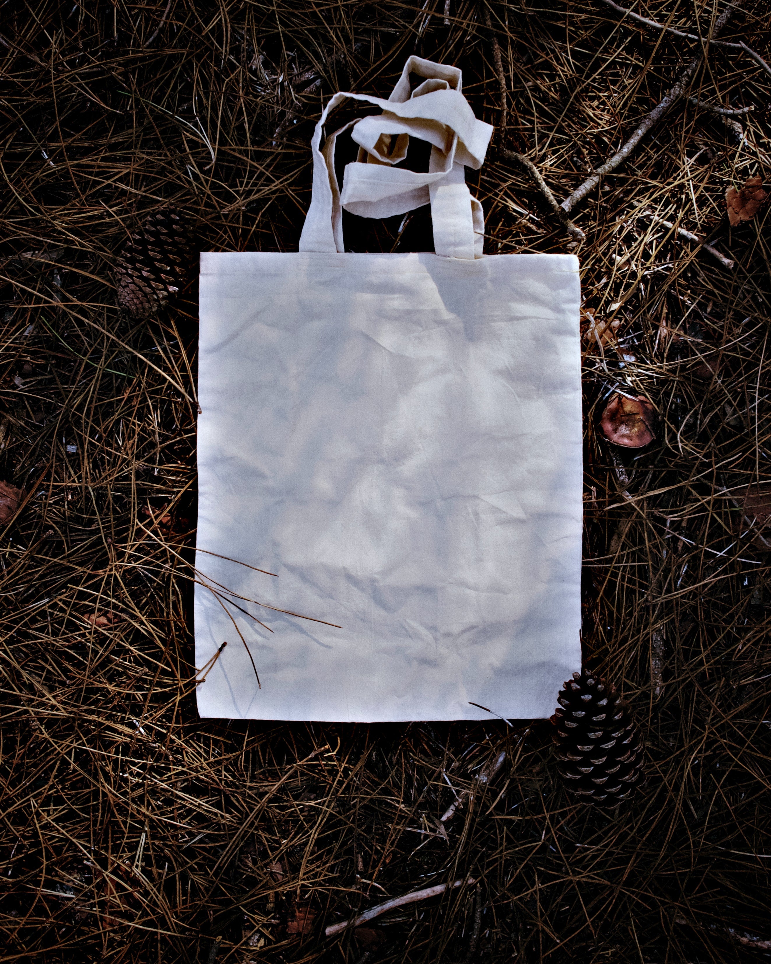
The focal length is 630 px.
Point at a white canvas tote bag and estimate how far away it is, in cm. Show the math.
Pixel: (387, 452)
Opposite edges: (378, 717), (412, 57)
Size in pixels = sqrt((412 - 378)^2 + (717 - 57)^2) = 661 px
Physical size: about 60.8 cm
Depth = focal length * physical size / size in pixels = 630 * 60.8 / 661 = 57.9 cm
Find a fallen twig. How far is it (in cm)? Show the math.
Pixel: (395, 904)
Opposite edges: (326, 931), (472, 877)
Size in pixels = sqrt((472 - 326)^2 + (931 - 877)^2) = 156 px
Physical size: about 14.7 cm
Depth = focal length * physical size / size in pixels = 630 * 14.7 / 156 = 59.4 cm
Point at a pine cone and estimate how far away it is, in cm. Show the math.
Pixel: (597, 741)
Opposite edges: (580, 673), (611, 806)
Size in pixels = sqrt((611 - 580)^2 + (806 - 673)^2) = 137 px
Physical size: about 12.2 cm
Depth = focal length * physical size / size in pixels = 630 * 12.2 / 137 = 56.1 cm
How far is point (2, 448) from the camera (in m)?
0.61
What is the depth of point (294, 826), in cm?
60.0
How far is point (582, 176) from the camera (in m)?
0.61
